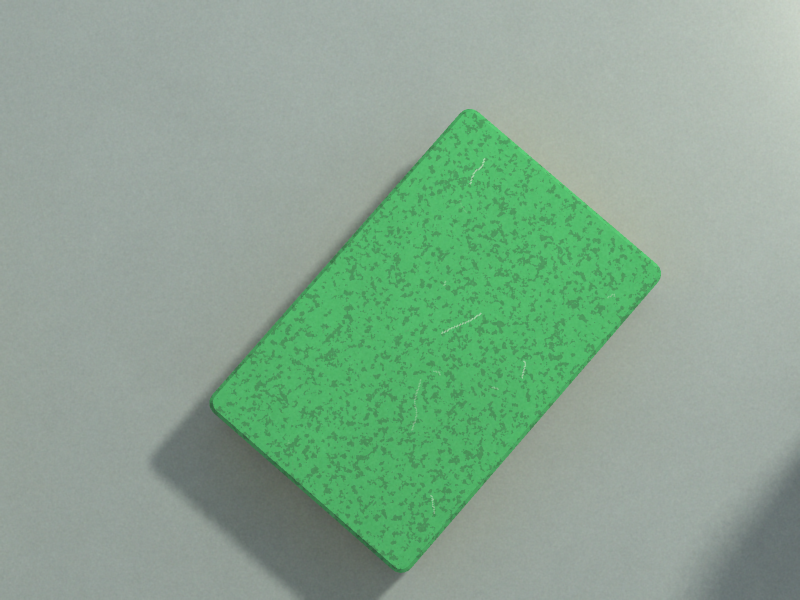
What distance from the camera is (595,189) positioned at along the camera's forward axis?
2.119 ft

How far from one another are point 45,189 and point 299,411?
10.4cm

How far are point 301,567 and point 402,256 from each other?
9.4 centimetres

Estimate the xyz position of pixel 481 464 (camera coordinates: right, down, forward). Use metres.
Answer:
(0.022, 0.045, 0.607)

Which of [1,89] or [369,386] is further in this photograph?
[1,89]

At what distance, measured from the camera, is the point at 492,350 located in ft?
2.004

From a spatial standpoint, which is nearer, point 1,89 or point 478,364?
point 478,364

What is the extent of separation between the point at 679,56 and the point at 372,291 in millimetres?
118

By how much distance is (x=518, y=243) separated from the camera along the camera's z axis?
0.614 metres

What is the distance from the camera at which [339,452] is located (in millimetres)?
608

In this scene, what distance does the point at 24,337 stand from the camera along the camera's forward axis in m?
0.642

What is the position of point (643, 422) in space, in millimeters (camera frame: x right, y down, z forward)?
(69, 35, 638)

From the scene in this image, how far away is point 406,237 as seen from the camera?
0.614 meters

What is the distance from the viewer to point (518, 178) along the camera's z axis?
61.6 cm

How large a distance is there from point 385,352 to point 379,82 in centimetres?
8.7

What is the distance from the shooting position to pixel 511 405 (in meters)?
0.609

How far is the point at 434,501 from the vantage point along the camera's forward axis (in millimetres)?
606

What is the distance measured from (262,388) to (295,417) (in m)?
0.012

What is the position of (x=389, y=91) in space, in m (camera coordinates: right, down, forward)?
(-0.003, -0.060, 0.649)

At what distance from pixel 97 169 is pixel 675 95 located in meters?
0.168
